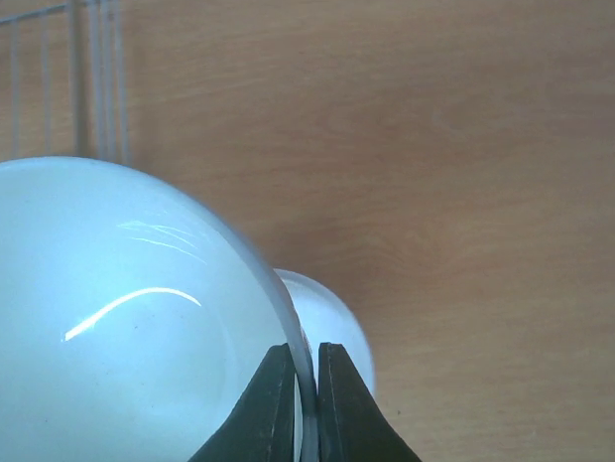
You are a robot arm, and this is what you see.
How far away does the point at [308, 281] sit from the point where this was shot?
313 millimetres.

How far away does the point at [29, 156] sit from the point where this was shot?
357 millimetres.

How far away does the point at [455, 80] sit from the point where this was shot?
333 millimetres.

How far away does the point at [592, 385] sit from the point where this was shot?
282 millimetres.

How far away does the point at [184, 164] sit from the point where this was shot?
341 millimetres.

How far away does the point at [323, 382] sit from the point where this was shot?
75 millimetres.

